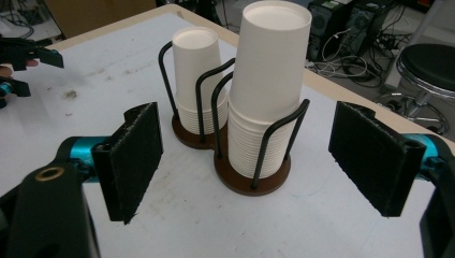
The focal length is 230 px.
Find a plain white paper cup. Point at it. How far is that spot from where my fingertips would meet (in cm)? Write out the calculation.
Where the fingertips would meet: at (245, 142), depth ≈ 11.2 cm
Plain white paper cup: at (266, 88), depth ≈ 19.9 cm
Ahead = object depth − fingertip depth = 19.9 − 11.2 = 8.7 cm
Right of the fingertips ≈ 2.5 cm
Down from the fingertips ≈ -4.1 cm
Distance = √(ahead² + right² + down²) = √(8.7² + 2.5² + (-4.1)²) = 9.9 cm
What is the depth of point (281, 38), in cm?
16.7
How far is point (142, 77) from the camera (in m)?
0.467
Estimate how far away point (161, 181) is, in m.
0.316
